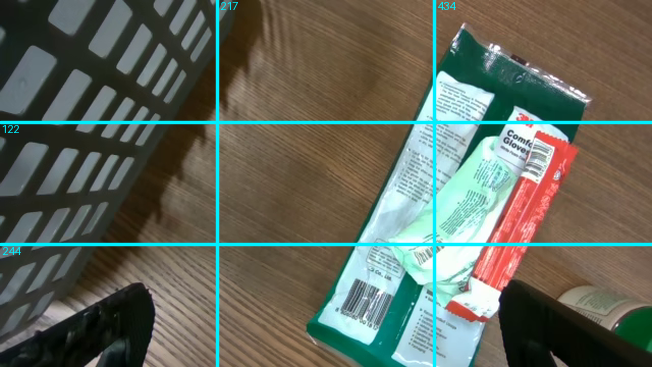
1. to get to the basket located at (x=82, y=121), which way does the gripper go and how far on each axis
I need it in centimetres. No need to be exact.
The hand-frame displacement from the fingertips to the basket located at (x=82, y=121) is 13 centimetres left, 2 centimetres up and 10 centimetres forward.
